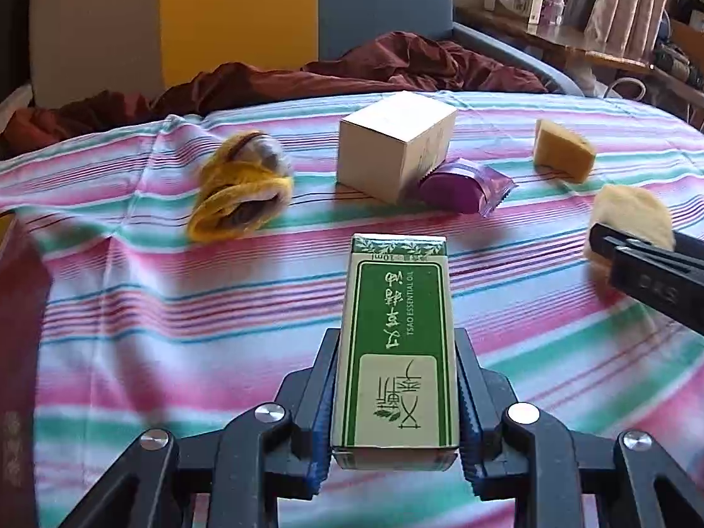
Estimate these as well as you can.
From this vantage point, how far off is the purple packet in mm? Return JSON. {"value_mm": 250}
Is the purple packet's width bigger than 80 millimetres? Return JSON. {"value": false}
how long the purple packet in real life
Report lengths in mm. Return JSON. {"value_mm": 55}
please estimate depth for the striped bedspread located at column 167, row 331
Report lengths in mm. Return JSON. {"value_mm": 161}
